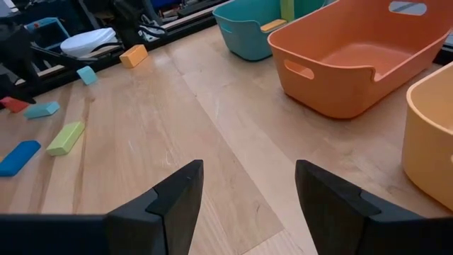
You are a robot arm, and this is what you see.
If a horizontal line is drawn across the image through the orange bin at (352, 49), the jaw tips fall below it.
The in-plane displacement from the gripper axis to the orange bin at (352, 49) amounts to 19.2 centimetres right and 4.6 centimetres up.
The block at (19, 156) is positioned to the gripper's left.
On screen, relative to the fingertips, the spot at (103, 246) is lower.
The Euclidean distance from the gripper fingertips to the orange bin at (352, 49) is 35.7 centimetres.
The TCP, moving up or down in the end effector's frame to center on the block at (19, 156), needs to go 10.6 centimetres down.
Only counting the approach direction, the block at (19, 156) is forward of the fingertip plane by 21.7 centimetres.
